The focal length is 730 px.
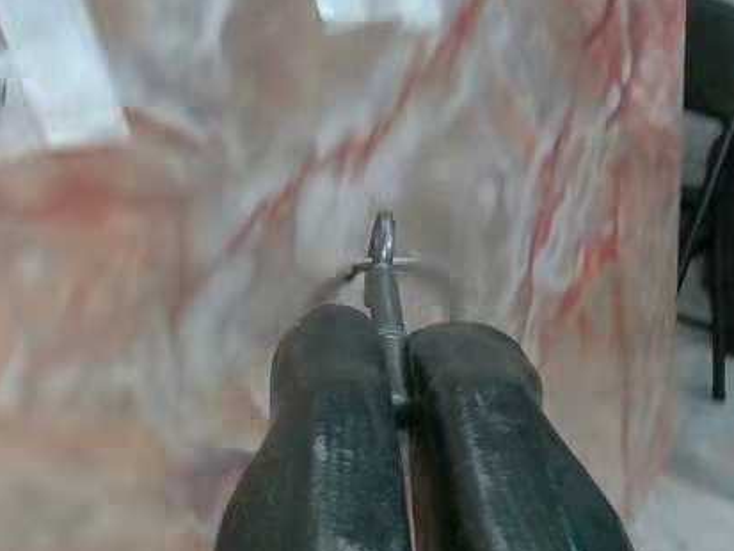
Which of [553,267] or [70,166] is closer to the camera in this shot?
[70,166]

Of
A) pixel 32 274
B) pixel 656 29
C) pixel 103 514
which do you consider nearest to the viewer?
pixel 32 274

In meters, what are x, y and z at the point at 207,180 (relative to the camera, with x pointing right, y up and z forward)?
(-0.055, 0.032, 0.247)

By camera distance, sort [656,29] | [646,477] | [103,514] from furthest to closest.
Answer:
1. [646,477]
2. [656,29]
3. [103,514]

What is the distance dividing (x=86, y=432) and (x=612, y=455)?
49.9cm

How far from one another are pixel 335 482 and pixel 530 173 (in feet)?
1.244

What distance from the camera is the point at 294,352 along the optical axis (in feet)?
0.288

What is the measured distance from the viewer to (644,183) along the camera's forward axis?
1.840ft

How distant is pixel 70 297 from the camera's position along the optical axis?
0.215 meters

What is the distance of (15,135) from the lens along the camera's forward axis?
0.196 m

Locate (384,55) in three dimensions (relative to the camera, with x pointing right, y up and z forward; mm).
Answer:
(7, 92, 307)

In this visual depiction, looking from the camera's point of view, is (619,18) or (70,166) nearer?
(70,166)

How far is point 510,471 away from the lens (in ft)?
0.205

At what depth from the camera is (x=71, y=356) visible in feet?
0.717

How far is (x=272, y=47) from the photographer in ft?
0.855

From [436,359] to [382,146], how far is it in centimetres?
24.2

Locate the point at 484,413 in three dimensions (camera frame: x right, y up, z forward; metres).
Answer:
(0.011, -0.013, 0.070)

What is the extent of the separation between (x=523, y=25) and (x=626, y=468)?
1.411 feet

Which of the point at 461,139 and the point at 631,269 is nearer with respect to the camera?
the point at 461,139

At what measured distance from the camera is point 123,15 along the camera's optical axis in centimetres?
21.5

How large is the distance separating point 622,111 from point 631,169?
0.050m

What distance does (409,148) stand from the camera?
0.330 metres

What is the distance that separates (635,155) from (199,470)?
41.0 centimetres
